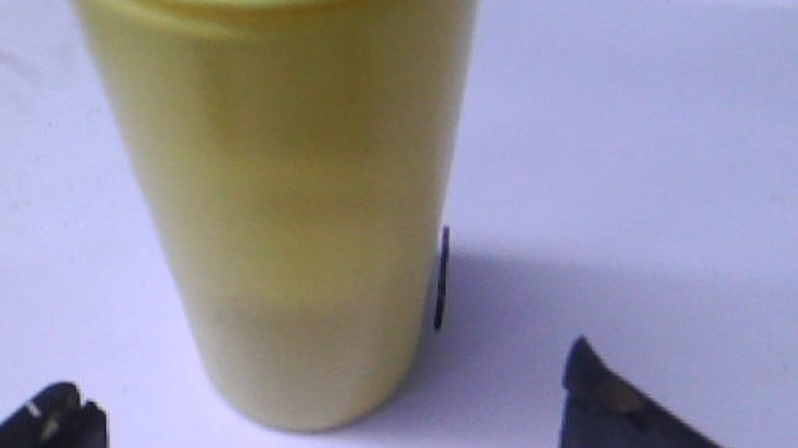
What translation, sideways and vertical only, points the jaws at the cup seen at x=276, y=5 (centimetres)? Use a full sentence.
Lining the jaws up with the cup seen at x=276, y=5 requires a translation of 0.7 centimetres left and 6.2 centimetres up.

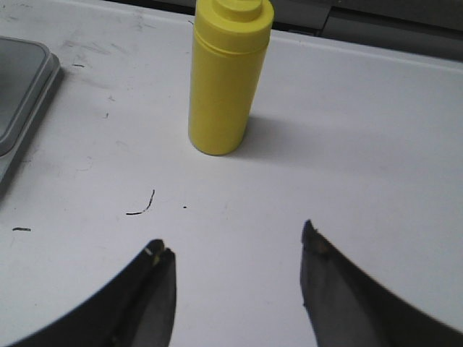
What translation, sideways and vertical only, points the jaws at the bottle seen at x=232, y=28 (centimetres)? Use a full sentence.
Lining the jaws up with the bottle seen at x=232, y=28 requires a translation of 0.2 centimetres left and 7.3 centimetres up.

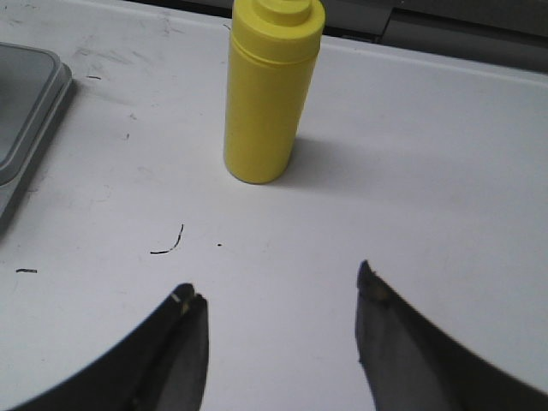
What translation, sideways and vertical only, points the jaws at the scale seen at x=35, y=79 (centimetres)? Use a full sentence.
Lining the jaws up with the scale seen at x=35, y=79 requires a translation of 21.3 centimetres left and 3.5 centimetres up.

